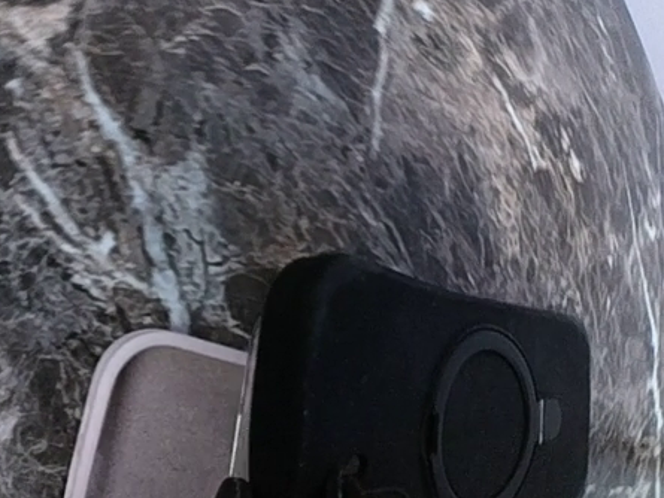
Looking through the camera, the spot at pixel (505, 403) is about 13 cm away.
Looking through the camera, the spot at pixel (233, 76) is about 12 cm away.
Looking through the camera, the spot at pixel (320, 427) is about 9 cm away.
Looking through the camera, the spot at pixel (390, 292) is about 11 cm away.
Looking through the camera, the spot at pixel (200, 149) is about 12 cm away.
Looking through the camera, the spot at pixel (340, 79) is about 14 cm away.
